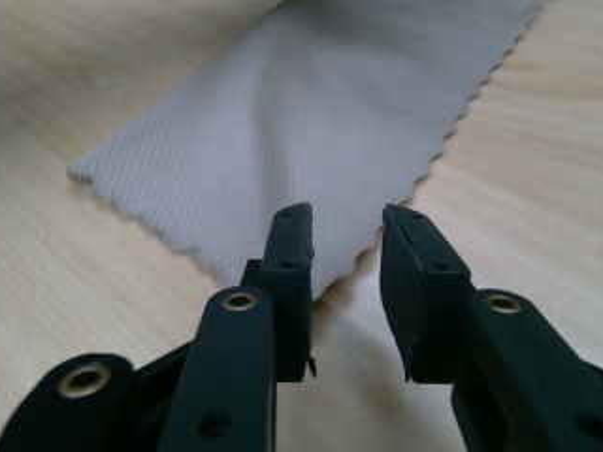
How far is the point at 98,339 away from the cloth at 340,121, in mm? 125
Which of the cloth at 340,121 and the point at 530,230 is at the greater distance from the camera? cloth at 340,121
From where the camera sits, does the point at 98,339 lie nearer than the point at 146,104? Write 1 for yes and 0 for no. 1
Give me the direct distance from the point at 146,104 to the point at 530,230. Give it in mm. 179
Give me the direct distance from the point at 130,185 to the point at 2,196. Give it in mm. 56
